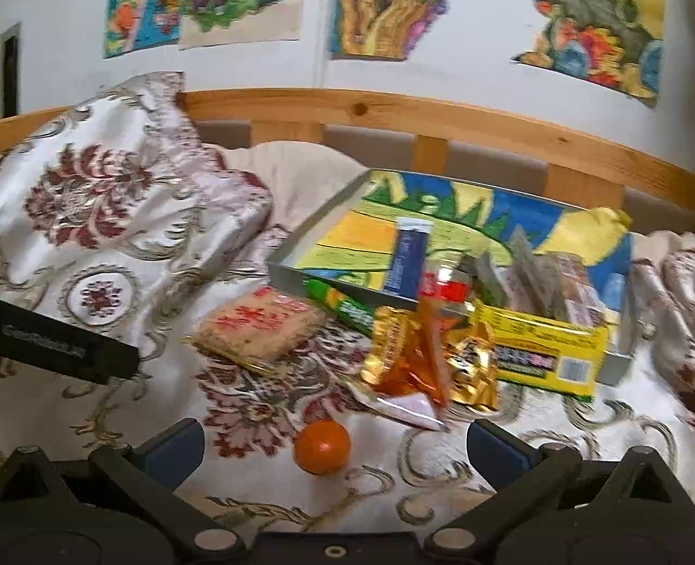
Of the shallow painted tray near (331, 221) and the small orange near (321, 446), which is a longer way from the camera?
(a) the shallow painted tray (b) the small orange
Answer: (a) the shallow painted tray
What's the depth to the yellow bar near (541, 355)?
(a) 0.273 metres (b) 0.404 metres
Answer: (a) 0.273 metres
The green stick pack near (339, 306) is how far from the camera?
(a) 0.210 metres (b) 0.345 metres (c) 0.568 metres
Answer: (b) 0.345 metres
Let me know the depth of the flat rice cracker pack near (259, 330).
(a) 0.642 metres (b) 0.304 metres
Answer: (b) 0.304 metres
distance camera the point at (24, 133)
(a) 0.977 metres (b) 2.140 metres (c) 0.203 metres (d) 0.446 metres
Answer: (d) 0.446 metres
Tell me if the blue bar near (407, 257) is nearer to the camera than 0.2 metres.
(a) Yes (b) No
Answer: (b) No
